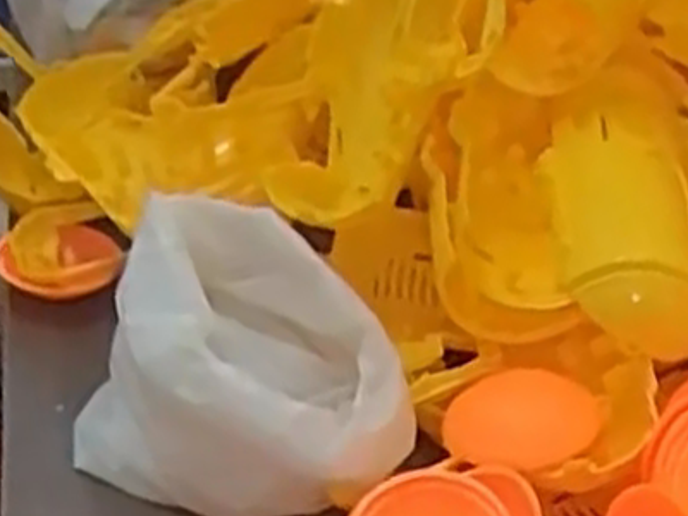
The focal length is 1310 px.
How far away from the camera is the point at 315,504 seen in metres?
0.46

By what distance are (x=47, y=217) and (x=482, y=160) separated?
215mm

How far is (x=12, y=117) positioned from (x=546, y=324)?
281mm

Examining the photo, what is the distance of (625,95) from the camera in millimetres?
506

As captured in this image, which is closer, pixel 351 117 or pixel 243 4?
pixel 351 117

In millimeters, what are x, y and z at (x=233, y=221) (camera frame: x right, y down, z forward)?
(-44, -15, 515)

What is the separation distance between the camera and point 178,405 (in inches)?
17.90

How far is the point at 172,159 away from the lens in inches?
22.01

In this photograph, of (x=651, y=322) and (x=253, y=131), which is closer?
(x=651, y=322)

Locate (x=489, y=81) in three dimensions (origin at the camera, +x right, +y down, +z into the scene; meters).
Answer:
(0.056, -0.068, 0.505)

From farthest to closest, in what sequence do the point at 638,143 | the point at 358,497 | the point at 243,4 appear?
the point at 243,4 > the point at 638,143 > the point at 358,497

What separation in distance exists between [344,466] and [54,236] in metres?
0.22

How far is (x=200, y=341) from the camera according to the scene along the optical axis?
452 millimetres

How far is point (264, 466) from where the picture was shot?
451 mm

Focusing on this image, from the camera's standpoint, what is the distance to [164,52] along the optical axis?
2.124 feet

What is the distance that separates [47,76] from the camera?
640 mm

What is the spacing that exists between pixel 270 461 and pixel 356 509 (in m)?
0.03

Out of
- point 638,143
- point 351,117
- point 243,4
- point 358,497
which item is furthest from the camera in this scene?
point 243,4

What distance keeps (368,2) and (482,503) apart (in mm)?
239

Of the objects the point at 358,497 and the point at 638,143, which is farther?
the point at 638,143

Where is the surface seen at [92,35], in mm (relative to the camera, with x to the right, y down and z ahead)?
(-129, -114, 666)

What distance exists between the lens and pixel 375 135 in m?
0.54

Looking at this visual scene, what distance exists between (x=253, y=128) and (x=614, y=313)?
18.5cm
